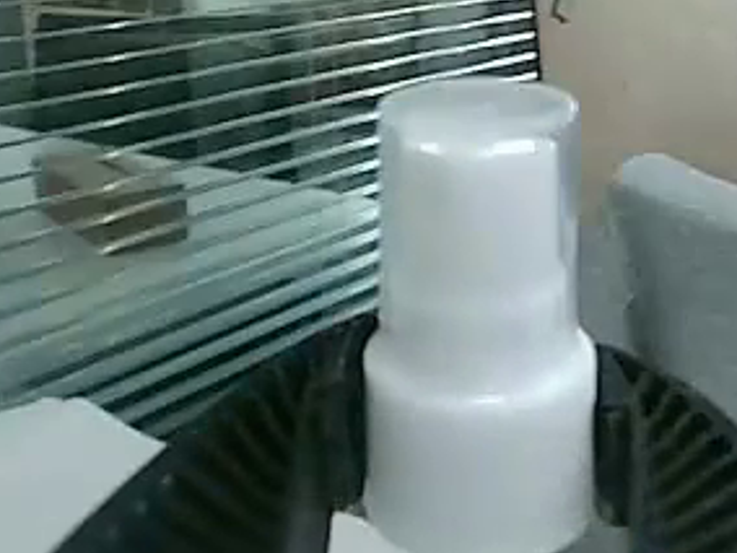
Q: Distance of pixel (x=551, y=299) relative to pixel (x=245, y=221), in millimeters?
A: 805 millimeters.
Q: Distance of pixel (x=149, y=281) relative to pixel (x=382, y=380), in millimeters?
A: 758 millimeters.
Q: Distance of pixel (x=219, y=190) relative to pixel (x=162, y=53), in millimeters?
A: 115 millimeters.
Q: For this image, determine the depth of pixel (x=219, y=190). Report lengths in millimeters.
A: 892 millimeters.
